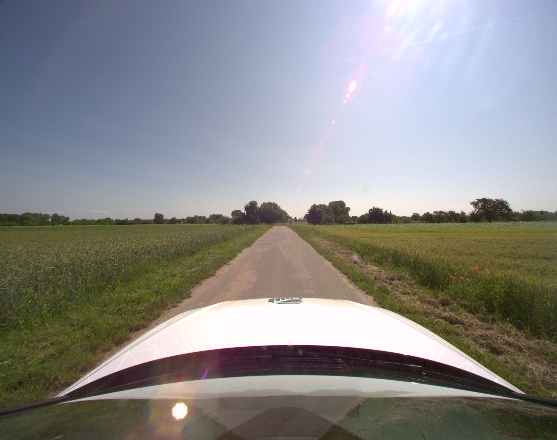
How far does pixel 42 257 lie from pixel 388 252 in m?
9.99

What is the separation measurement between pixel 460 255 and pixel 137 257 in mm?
9523

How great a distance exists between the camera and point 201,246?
382 inches

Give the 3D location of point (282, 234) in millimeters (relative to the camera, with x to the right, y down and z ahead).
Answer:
(33, 1618, 22103)

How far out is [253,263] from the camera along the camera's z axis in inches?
292

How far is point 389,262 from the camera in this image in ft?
20.6

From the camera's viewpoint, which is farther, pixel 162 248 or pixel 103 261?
pixel 162 248

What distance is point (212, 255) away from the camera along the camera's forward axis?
344 inches

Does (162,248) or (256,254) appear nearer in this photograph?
(162,248)

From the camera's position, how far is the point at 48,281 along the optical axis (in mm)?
3901

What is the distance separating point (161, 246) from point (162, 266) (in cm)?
189

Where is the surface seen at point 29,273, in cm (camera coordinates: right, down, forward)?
(-481, 103, 397)

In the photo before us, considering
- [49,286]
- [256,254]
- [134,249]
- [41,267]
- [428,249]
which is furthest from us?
[256,254]

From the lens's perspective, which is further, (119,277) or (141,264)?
(141,264)

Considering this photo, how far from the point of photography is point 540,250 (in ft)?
27.3

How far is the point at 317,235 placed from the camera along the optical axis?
1694 cm

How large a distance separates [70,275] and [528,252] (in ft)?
42.8

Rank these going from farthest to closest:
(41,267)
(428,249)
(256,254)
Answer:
(256,254) > (428,249) > (41,267)

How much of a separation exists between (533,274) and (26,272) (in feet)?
32.5

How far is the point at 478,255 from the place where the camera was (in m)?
6.34

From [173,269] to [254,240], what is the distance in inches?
385

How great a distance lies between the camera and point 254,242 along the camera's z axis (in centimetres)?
1430

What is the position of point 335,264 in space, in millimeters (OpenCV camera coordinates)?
(1760, 1471, 6851)
